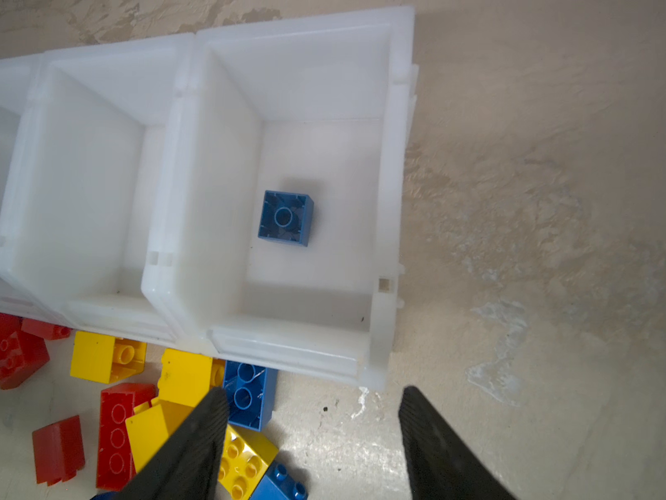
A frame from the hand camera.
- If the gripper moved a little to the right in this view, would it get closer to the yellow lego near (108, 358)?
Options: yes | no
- no
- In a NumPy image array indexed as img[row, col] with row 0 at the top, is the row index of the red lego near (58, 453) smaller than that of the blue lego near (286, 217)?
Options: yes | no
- no
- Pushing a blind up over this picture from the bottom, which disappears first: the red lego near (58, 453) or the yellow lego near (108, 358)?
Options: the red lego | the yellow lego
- the red lego
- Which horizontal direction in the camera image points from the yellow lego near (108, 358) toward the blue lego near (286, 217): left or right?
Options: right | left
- right
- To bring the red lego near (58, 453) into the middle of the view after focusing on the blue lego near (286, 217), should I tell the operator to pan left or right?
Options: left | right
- left
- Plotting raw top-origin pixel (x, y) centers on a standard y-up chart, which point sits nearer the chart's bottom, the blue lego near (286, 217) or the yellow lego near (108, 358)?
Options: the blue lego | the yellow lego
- the blue lego
